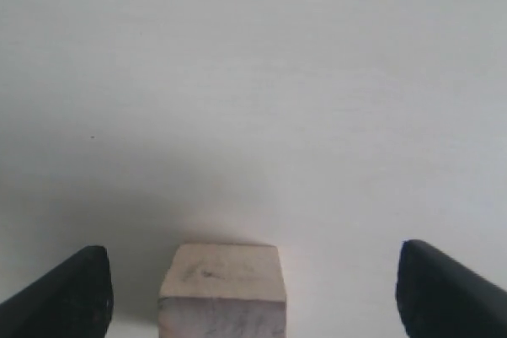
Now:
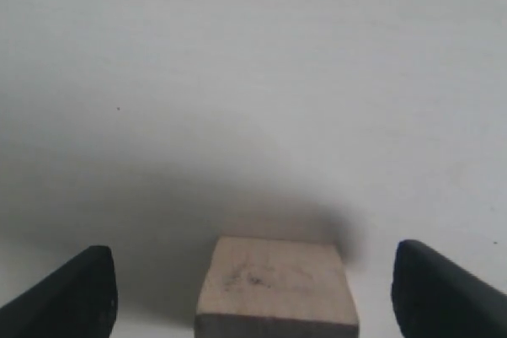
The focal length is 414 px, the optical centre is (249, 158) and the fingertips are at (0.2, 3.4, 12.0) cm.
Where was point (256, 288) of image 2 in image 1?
[208, 279]
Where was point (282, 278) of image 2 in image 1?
[229, 271]
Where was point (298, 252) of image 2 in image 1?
[244, 253]
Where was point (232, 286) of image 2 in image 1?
[188, 278]
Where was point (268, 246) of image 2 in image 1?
[219, 249]
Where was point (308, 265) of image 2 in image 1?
[251, 261]
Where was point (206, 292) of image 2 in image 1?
[167, 282]
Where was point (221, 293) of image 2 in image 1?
[180, 283]
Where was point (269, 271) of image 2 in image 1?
[219, 267]
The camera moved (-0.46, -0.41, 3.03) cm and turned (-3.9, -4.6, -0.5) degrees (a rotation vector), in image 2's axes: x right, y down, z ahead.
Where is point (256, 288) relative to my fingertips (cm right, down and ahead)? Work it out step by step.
Match in image 1: (208, 279)
Lens distortion: small
With the camera's turn undone = (208, 279) rotated by (3.9, 4.6, 0.5) degrees = (241, 248)
Shift in y = 248 - 288 = -40 px
Pixels from centre = 248 - 158 = 90 px
Depth = (focal length × move down - pixels from centre × move ahead) / shift = (414 × (-0.41) - 90 × 3.03) / (-40) = (-169.74 - 272.7) / (-40) = -442.44 / (-40) = 11.1 cm
Right of the camera = (x - centre x) × depth / focal length = (256 - 249) × 11.1 / 414 = 0.2 cm
Down from the camera = (y - centre y) × depth / focal length = (288 - 158) × 11.1 / 414 = 3.5 cm
Offset = (right, down, depth) - fingertips = (0.2, 3.5, 11.1) - (0.2, 3.4, 12.0) = (0.0, 0.1, -0.9) cm
Between the fingers? yes
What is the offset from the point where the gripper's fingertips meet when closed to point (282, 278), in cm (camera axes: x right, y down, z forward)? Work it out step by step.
Match in image 1: (229, 271)
Lens distortion: small
With the camera's turn undone = (229, 271) rotated by (3.9, 4.6, 0.5) degrees = (261, 241)
Shift in y = 241 - 278 = -37 px
Pixels from centre = 241 - 158 = 83 px
Depth = (focal length × move down - pixels from centre × move ahead) / shift = (414 × (-0.41) - 83 × 3.03) / (-37) = (-169.74 - 251.49) / (-37) = -421.23 / (-37) = 11.4 cm
Right of the camera = (x - centre x) × depth / focal length = (282 - 249) × 11.4 / 414 = 0.9 cm
Down from the camera = (y - centre y) × depth / focal length = (278 - 158) × 11.4 / 414 = 3.3 cm
Offset = (right, down, depth) - fingertips = (0.9, 3.3, 11.4) - (0.2, 3.4, 12.0) = (0.7, -0.1, -0.6) cm
Between the fingers? yes
